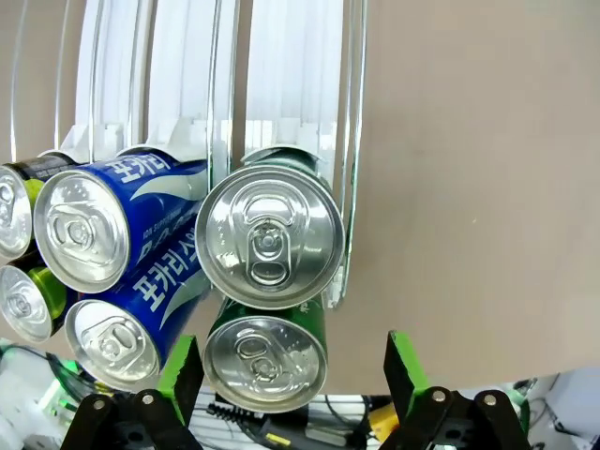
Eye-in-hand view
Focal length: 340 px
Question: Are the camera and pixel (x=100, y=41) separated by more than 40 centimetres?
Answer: No.

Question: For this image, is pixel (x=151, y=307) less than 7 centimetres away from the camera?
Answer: No.

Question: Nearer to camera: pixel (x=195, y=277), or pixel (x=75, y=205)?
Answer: Pixel (x=75, y=205).

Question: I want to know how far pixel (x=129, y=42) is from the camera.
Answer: 21.0 centimetres.

